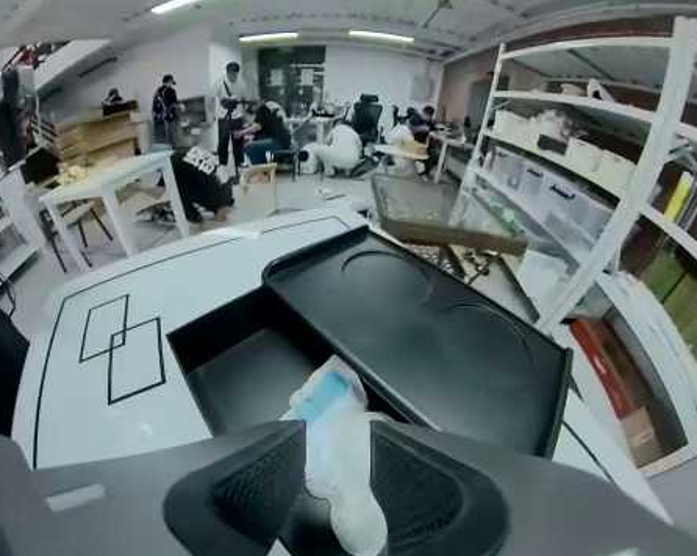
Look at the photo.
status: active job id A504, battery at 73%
1. Compute the depth of point (128, 322) in camera coordinates. I need it in cm. Digits only.
22.0
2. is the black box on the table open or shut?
it's partly open, with the lid moved off to one side.
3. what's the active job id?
A504
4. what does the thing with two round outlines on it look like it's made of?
it looks like it's made of black plastic.
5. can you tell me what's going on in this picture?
a gripper is holding a white and blue plastic-looking item over an open black box on a white table, with several people and shelves in the workshop behind.
